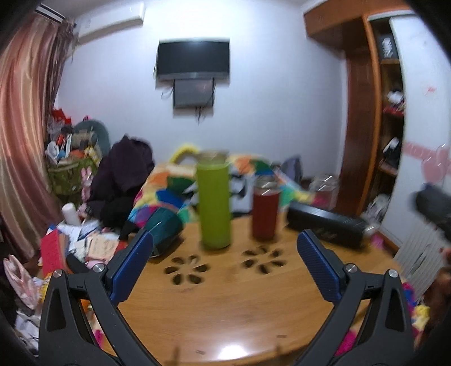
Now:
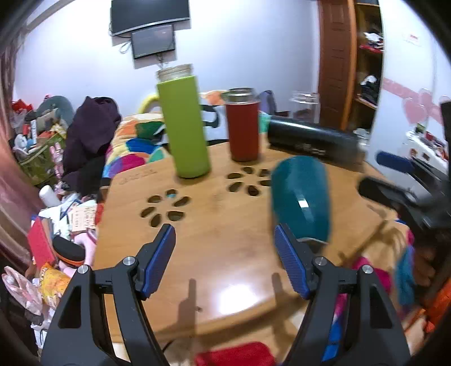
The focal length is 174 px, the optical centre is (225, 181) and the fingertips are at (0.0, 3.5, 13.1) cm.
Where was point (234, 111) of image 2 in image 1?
[258, 200]
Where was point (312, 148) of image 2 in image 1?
[324, 232]
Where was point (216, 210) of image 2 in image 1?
[229, 281]
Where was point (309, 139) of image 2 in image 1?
[322, 225]
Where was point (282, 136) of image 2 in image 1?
[299, 220]
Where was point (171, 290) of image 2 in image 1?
[180, 335]
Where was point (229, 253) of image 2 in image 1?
[232, 316]
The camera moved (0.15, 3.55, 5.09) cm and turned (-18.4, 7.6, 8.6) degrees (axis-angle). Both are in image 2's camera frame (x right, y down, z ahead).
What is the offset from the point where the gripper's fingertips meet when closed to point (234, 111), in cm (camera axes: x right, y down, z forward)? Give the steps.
Match in image 1: (258, 200)
Lens distortion: too large to triangulate
Depth ~ 26.3 cm
Right of the camera ~ 1.3 cm
Down from the camera ~ -11.4 cm
Offset = (right, down, depth) - fingertips = (1.3, -11.4, 26.3) - (0.0, 3.5, 13.1) = (1.3, -14.9, 13.2) cm
Would the fingertips close on that exact spot? no
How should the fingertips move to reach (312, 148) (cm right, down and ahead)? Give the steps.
Match in image 1: (324, 232)
Lens distortion: too large to triangulate
Depth ~ 30.1 cm
Right of the camera ~ 16.6 cm
Down from the camera ~ -6.4 cm
Offset = (right, down, depth) - fingertips = (16.6, -6.4, 30.1) - (0.0, 3.5, 13.1) = (16.6, -9.9, 17.0) cm
Would the fingertips close on that exact spot? no
